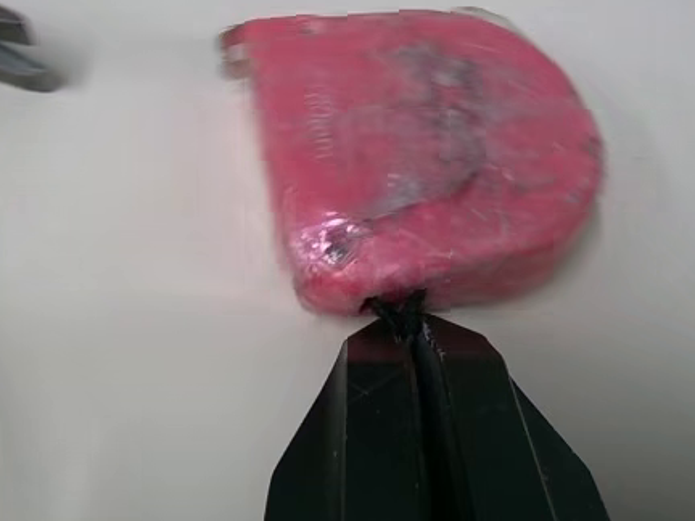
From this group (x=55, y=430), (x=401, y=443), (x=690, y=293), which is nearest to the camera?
(x=401, y=443)

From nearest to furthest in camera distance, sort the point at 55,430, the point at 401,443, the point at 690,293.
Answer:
the point at 401,443
the point at 55,430
the point at 690,293

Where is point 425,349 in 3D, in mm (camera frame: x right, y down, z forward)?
(11, 12, 85)

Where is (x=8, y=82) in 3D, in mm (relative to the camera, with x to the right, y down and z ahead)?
(-64, -34, 119)

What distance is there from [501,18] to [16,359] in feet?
0.379

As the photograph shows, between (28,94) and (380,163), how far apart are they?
71 mm

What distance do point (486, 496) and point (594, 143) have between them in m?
0.064

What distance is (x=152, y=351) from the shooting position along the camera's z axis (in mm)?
95

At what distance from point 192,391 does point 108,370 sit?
1.3 centimetres

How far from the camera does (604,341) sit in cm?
10.2

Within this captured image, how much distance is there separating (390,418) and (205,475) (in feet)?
0.109

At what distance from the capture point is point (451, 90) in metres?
0.101

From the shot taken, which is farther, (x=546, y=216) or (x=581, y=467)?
(x=546, y=216)

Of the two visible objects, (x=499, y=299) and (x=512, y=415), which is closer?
(x=512, y=415)

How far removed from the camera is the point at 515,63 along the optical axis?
0.107m

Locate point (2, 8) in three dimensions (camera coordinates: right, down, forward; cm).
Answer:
(-6.6, -4.8, 12.0)

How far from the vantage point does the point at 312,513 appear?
0.060 metres

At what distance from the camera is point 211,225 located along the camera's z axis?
10.5cm

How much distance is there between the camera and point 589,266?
0.108 m

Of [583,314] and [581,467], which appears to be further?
[583,314]

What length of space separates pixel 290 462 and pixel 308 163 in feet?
0.145

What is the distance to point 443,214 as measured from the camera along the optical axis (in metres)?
0.089

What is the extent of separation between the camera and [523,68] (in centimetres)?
10.7
